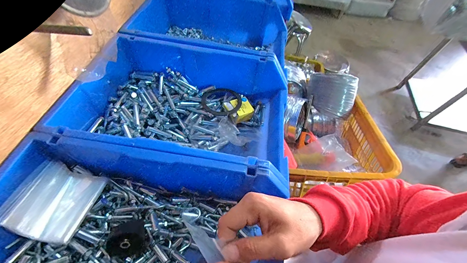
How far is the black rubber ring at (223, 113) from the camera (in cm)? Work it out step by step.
Opposite edges: (200, 101), (241, 101)
Physical size ≈ 11.0 cm
Size in pixels = 241 - 200 = 41 px
Focal length ≈ 200 px
Depth = focal length * physical size / size in pixels = 200 * 11.0 / 41 = 53.7 cm
